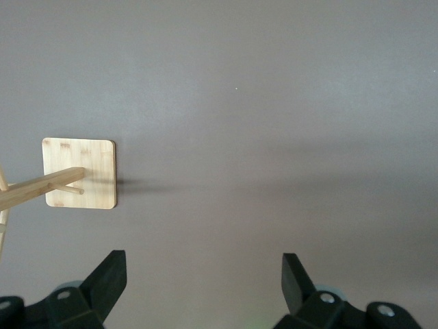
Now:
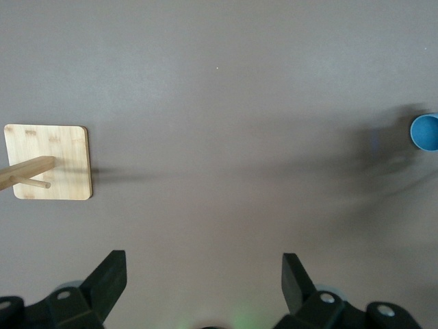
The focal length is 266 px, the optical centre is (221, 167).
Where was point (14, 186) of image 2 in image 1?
[47, 194]
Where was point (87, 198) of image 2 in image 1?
[111, 207]
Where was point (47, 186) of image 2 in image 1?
[81, 193]
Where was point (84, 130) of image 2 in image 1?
[112, 144]
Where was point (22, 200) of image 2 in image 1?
[52, 207]
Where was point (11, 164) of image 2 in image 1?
[45, 173]
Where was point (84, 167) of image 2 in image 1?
[110, 178]
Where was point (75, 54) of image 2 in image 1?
[108, 76]
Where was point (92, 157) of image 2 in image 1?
[118, 169]
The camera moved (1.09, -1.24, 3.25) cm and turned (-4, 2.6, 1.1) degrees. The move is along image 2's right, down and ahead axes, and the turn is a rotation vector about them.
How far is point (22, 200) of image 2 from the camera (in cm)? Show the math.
Match in image 1: (52, 207)
Lens distortion: small
Corrected for the turn = (52, 207) rotated by (4, -2.6, -1.1) degrees = (37, 193)
Parallax in x = 37 - 22 = 15 px
Pixels from centre = 37 - 221 = -184 px
Depth = (focal length × move right - pixels from centre × move ahead) / parallax = (266 × 1.09 - (-184) × 3.25) / 15 = (289.94 - (-598)) / 15 = 887.94 / 15 = 59.2 cm
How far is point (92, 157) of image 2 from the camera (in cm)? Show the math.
Match in image 1: (118, 169)
Lens distortion: small
Corrected for the turn = (118, 169) rotated by (4, -2.6, -1.1) degrees = (104, 152)
Parallax in x = 104 - 92 = 12 px
Pixels from centre = 104 - 221 = -117 px
Depth = (focal length × move right - pixels from centre × move ahead) / parallax = (266 × 1.09 - (-117) × 3.25) / 12 = (289.94 - (-380.25)) / 12 = 670.19 / 12 = 55.8 cm
